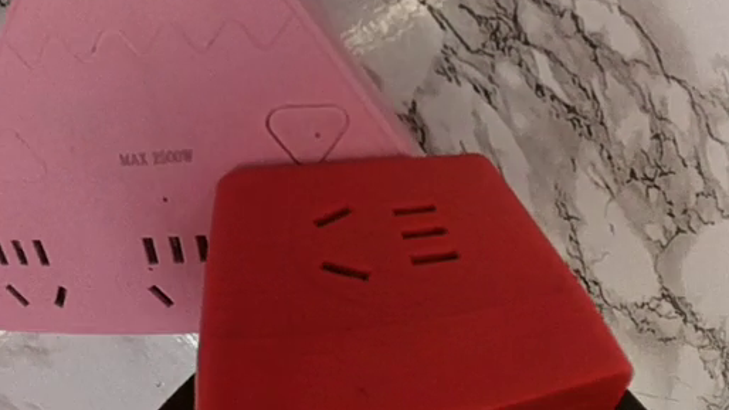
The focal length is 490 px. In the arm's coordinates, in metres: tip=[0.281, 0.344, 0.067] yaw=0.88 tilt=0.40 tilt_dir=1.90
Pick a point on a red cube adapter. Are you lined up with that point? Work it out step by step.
Red cube adapter: at (392, 322)
Spot straight below the gripper: (342, 278)
Offset right in the image ≈ -0.004 m
Offset up in the image ≈ 0.028 m (measured parallel to the ground, though from here the point appears below the landing spot)
Image right, in the arm's axes = (cos(yaw), sin(yaw)) = (cos(0.88), sin(0.88)) = (0.637, 0.771)
Image up, in the arm's axes = (-sin(yaw), cos(yaw)) = (-0.771, 0.637)
Move = offset right × image right + offset up × image up = -0.004 × (0.637, 0.771) + 0.028 × (-0.771, 0.637) = (-0.024, 0.015) m
Target = tip + move = (0.281, 0.344) + (-0.024, 0.015) = (0.257, 0.359) m
Distance to move = √((-0.024)² + 0.015²) = 0.028 m
Lined up (within 0.02 m)? 0.028 ≥ 0.02, so no
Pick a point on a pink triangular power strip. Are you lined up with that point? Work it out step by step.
Pink triangular power strip: at (152, 80)
Spot straight below the gripper: (342, 278)
Offset right in the image ≈ -0.043 m
Offset up in the image ≈ 0.063 m
Image right, in the arm's axes = (cos(yaw), sin(yaw)) = (cos(0.88), sin(0.88)) = (0.637, 0.771)
Image up, in the arm's axes = (-sin(yaw), cos(yaw)) = (-0.771, 0.637)
Move = offset right × image right + offset up × image up = -0.043 × (0.637, 0.771) + 0.063 × (-0.771, 0.637) = (-0.076, 0.007) m
Target = tip + move = (0.281, 0.344) + (-0.076, 0.007) = (0.205, 0.351) m
Distance to move = √((-0.076)² + 0.007²) = 0.076 m
Lined up (within 0.02 m)? 0.076 ≥ 0.02, so no
